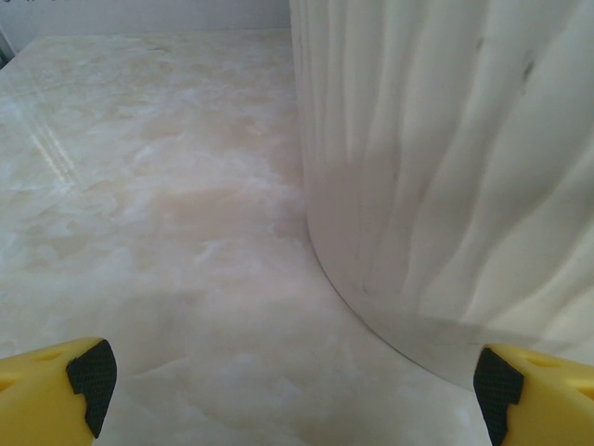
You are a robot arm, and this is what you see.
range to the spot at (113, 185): 9 inches.
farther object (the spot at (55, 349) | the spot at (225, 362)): The spot at (225, 362).
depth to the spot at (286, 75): 13 inches.
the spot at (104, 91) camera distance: 12 inches.
